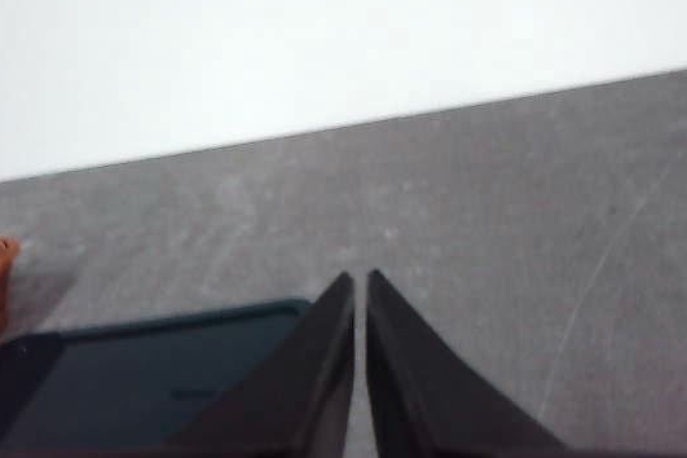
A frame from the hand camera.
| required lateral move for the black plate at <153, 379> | left |
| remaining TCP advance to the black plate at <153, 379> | 8.5 in |
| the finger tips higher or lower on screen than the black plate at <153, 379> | higher |
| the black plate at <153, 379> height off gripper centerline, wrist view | 8.7 in down |
